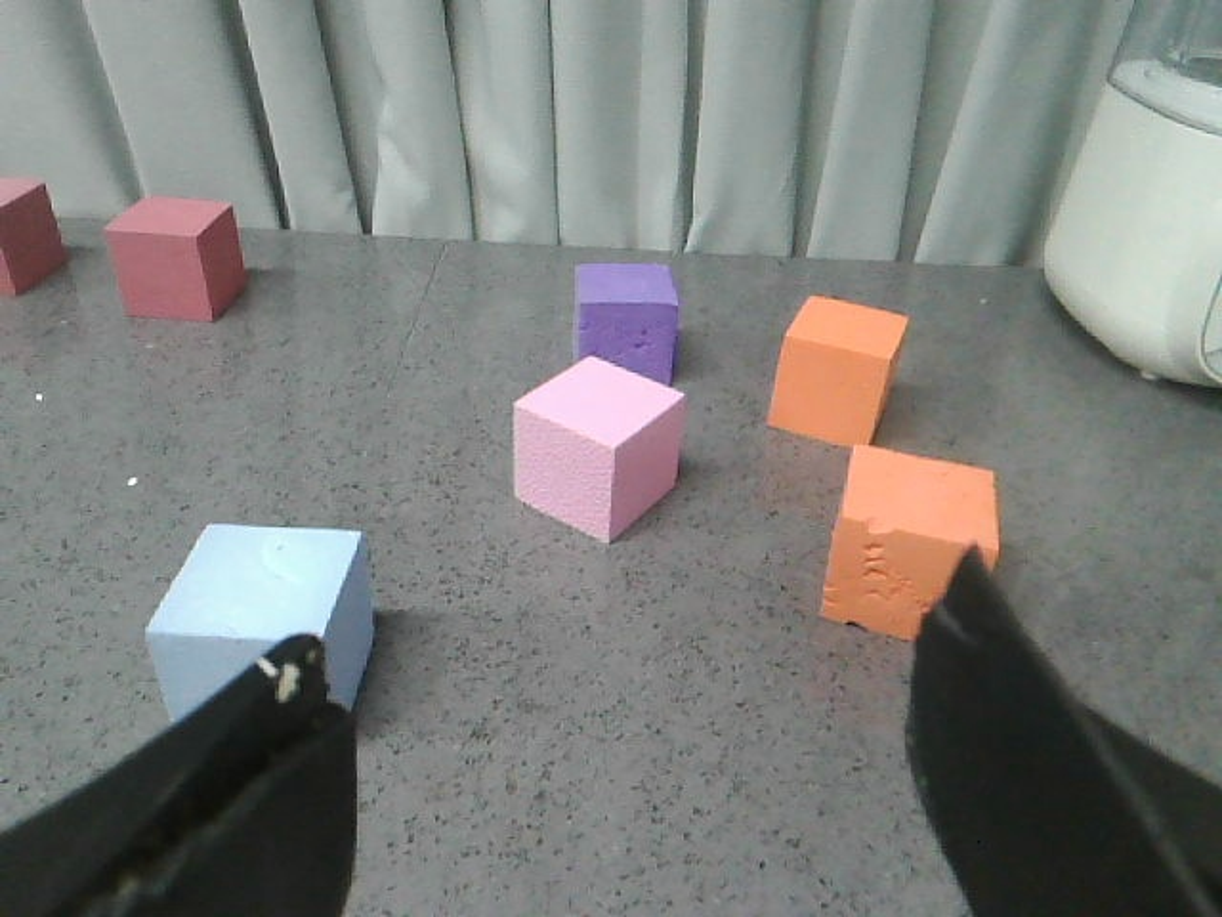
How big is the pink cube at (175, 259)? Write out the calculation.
Actual span ≈ 7.9 cm
Edges: (175, 199), (175, 318)
Apparent span = 318 − 199 = 119 px
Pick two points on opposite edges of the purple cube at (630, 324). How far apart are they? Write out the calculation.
Actual span ≈ 6.0 cm
Edges: (575, 324), (676, 324)
Apparent span = 676 − 575 = 101 px
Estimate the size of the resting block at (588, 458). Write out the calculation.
Actual span ≈ 8.2 cm
Edges: (562, 521), (625, 371)
Apparent span = √((625 − 562)² + (521 − 371)²) = 163 px
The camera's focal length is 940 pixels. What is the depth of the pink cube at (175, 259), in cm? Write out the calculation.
Distance = focal length × actual span ÷ apparent span = 940 × 7.9 ÷ 119 = 62.4 cm
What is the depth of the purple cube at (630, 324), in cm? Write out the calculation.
Distance = focal length × actual span ÷ apparent span = 940 × 6.0 ÷ 101 = 55.8 cm
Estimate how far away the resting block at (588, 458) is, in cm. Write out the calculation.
Distance = focal length × actual span ÷ apparent span = 940 × 8.2 ÷ 163 = 47.3 cm
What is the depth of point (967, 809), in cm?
9.9
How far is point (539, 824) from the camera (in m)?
0.334
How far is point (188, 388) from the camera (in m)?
0.554
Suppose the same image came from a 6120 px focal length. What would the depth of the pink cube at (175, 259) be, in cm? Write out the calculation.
Distance = focal length × actual span ÷ apparent span = 6120 × 7.9 ÷ 119 = 406.3 cm
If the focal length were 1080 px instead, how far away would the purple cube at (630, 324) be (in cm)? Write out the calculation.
Distance = focal length × actual span ÷ apparent span = 1080 × 6.0 ÷ 101 = 64.2 cm
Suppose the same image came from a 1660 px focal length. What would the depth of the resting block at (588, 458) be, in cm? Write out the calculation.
Distance = focal length × actual span ÷ apparent span = 1660 × 8.2 ÷ 163 = 83.5 cm
